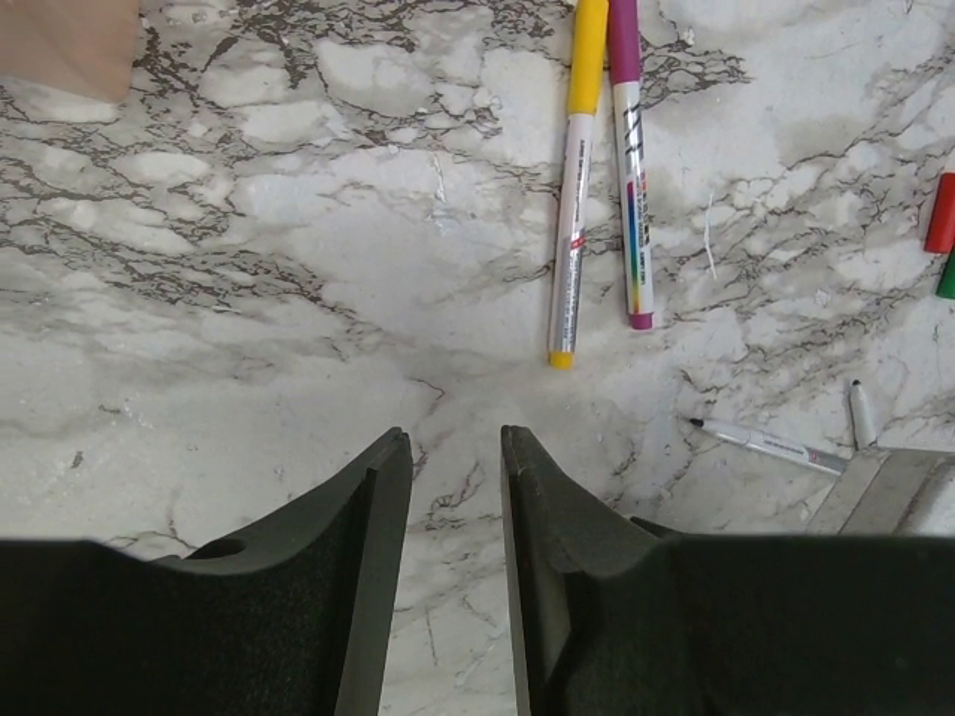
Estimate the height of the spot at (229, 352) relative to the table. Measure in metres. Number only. 0.000
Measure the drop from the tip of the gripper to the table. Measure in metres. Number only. 0.082
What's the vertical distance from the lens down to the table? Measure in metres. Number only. 0.217
